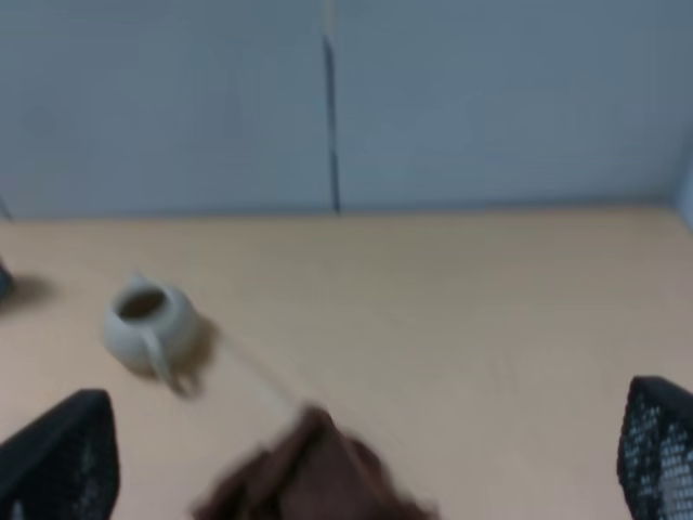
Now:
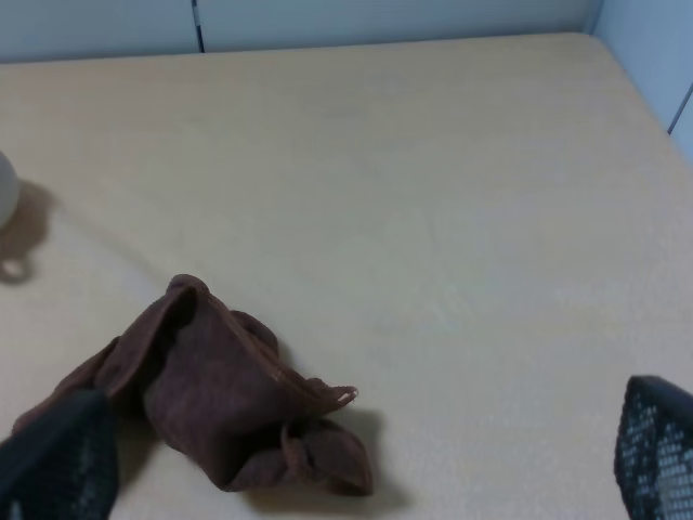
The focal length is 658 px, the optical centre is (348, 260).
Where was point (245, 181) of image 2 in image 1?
[362, 322]
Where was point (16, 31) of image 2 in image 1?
[198, 191]
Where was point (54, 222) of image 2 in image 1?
[218, 348]
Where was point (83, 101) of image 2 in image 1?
[243, 248]
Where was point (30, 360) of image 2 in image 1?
[198, 460]
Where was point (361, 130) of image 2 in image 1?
[459, 283]
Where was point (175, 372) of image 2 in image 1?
[306, 485]
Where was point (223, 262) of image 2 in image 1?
[342, 392]
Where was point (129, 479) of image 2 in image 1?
out of view
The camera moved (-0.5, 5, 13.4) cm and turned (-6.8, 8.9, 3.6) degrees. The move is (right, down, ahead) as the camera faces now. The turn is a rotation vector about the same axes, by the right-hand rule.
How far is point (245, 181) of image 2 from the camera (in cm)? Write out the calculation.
Match in image 1: (362, 322)
Lens distortion: small
Corrected for the turn = (362, 322) rotated by (6.8, -8.9, -3.6) degrees = (261, 246)
Disparity in y = 246 - 181 = 65 px
Pixels from centre = 246 - 260 = -14 px
Depth = (focal length × move down - pixels from centre × move ahead) / disparity = (658 × 5 - (-14) × 13.4) / 65 = (3290 - (-187.6)) / 65 = 3477.6 / 65 = 53.5 cm
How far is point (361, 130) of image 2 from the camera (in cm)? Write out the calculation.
Match in image 1: (459, 283)
Lens distortion: small
Corrected for the turn = (459, 283) rotated by (6.8, -8.9, -3.6) degrees = (355, 201)
Disparity in y = 201 - 130 = 71 px
Pixels from centre = 201 - 260 = -59 px
Depth = (focal length × move down - pixels from centre × move ahead) / disparity = (658 × 5 - (-59) × 13.4) / 71 = (3290 - (-790.6)) / 71 = 4080.6 / 71 = 57.5 cm
